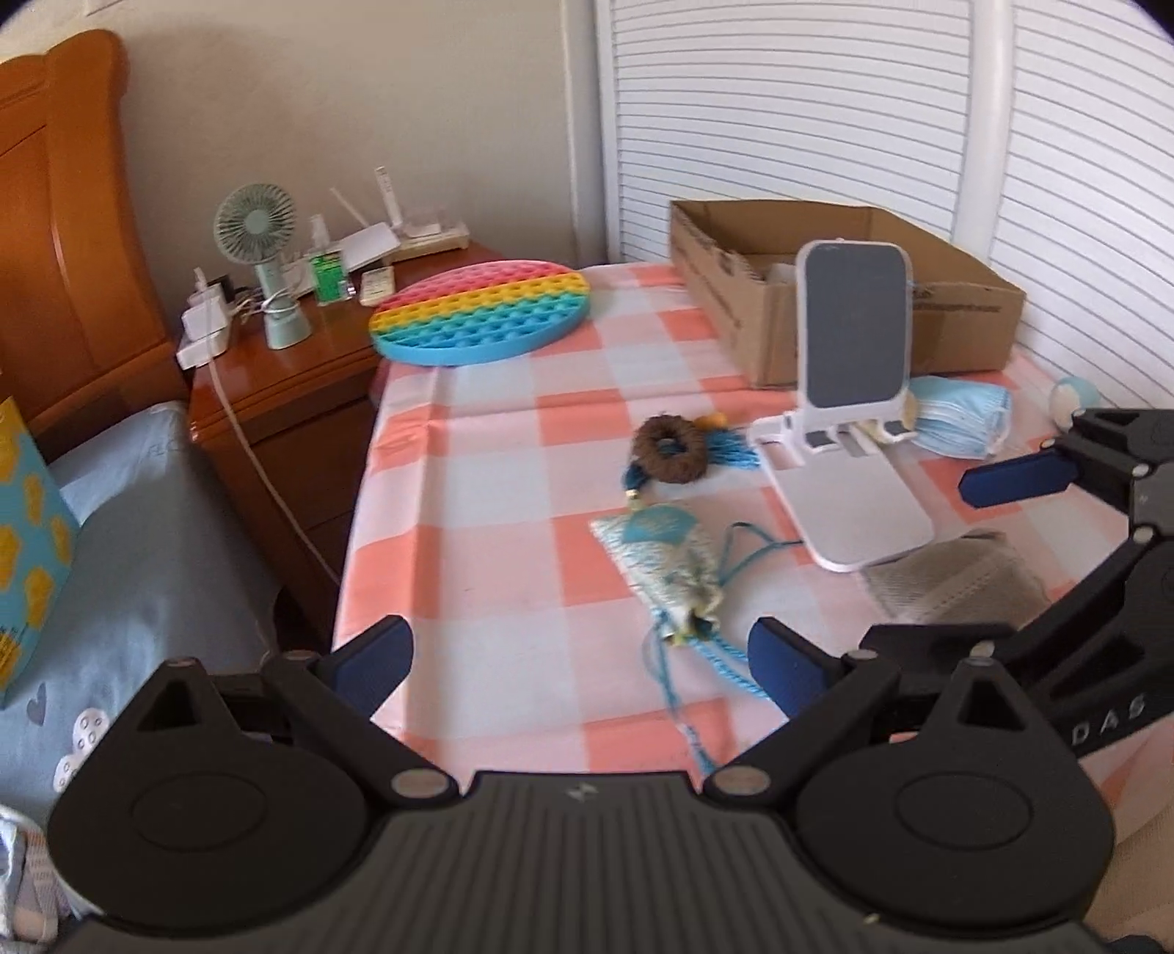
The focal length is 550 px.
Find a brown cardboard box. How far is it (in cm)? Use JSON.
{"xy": [731, 236], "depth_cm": 50.6}
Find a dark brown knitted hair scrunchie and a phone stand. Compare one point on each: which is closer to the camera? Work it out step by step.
Dark brown knitted hair scrunchie: pixel (670, 468), depth ≈ 28.3 cm
Phone stand: pixel (853, 511), depth ≈ 25.7 cm
Comparison: 25.7 < 28.3
Answer: phone stand
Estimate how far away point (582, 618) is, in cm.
23.1
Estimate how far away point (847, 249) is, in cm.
20.9
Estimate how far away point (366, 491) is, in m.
0.309
